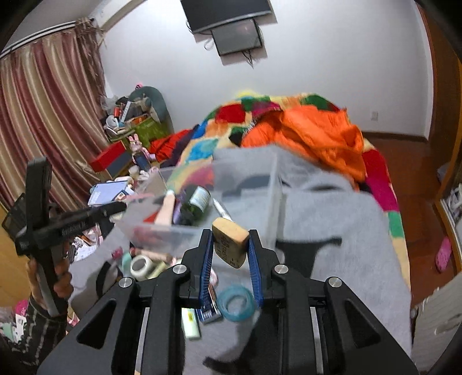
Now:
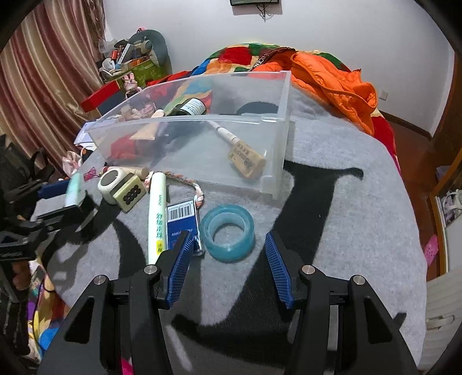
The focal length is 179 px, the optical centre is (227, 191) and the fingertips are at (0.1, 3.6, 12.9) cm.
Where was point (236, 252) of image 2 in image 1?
[243, 315]
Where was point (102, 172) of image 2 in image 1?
[130, 254]
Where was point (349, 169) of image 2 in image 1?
[329, 239]
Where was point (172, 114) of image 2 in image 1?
[183, 204]
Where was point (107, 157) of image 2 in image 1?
[130, 237]
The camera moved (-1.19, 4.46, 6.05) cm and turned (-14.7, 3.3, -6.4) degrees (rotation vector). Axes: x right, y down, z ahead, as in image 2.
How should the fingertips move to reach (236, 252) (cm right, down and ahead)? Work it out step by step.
In image 1: (243, 315)
Lens distortion: significant, but it mostly cancels in the depth
With the camera's turn undone = (243, 315) rotated by (14.7, -3.3, 6.4) degrees = (221, 256)
Shift in x = 221 - 236 = -15 px
Pixels from centre = 221 - 227 = -6 px
Depth = (focal length * move right - pixels from centre * move ahead) / shift = (179 * (-1.19) - (-6) * 6.05) / (-15) = (-213.01 - (-36.3)) / (-15) = -176.71 / (-15) = 11.8 cm
Right of the camera ~ 0.6 cm
Down from the camera ~ 4.2 cm
Offset = (right, down, depth) - fingertips = (0.6, 4.2, 11.8) - (0.1, 3.6, 12.9) = (0.5, 0.6, -1.1) cm
Would closing now pinch that exact spot? yes
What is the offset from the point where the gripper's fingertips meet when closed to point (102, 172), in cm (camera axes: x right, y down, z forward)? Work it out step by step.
In image 1: (130, 254)
Lens distortion: too large to triangulate
Depth ~ 20.6 cm
Right of the camera ~ -17.6 cm
Down from the camera ~ -2.8 cm
Offset = (right, down, depth) - fingertips = (-17.6, -2.8, 20.6) - (0.1, 3.6, 12.9) = (-17.7, -6.4, 7.7) cm
Would closing now pinch that exact spot? no
